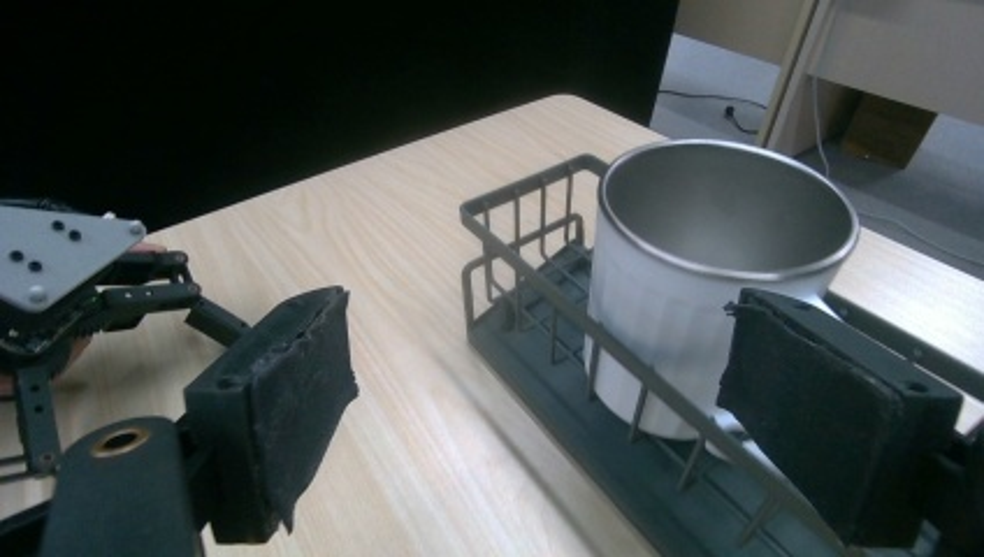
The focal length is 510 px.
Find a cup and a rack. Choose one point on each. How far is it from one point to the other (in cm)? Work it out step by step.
Cup: pixel (722, 219), depth ≈ 22.1 cm
Rack: pixel (711, 504), depth ≈ 22.4 cm
Gap across the image ≈ 12.7 cm
Depth gap = 22.4 - 22.1 = 0.3 cm
Straight-line distance = √(gap across the image² + depth gap²) = √(12.7² + 0.3²) = 12.7 cm
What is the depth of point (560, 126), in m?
0.553
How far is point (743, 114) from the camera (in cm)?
199.6
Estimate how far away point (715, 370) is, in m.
0.177
